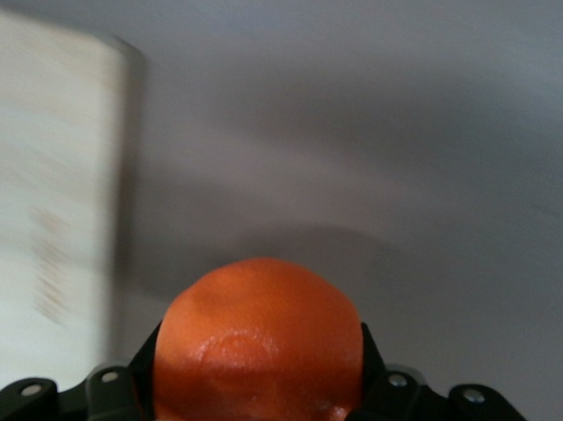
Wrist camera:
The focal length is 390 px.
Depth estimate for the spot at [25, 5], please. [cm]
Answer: 15.6 centimetres
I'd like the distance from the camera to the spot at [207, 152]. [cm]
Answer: 18.1 centimetres
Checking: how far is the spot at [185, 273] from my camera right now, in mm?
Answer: 211 millimetres
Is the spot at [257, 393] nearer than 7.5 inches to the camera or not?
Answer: yes
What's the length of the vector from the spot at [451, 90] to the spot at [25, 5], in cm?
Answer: 18.1 centimetres
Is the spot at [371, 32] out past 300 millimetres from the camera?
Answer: no
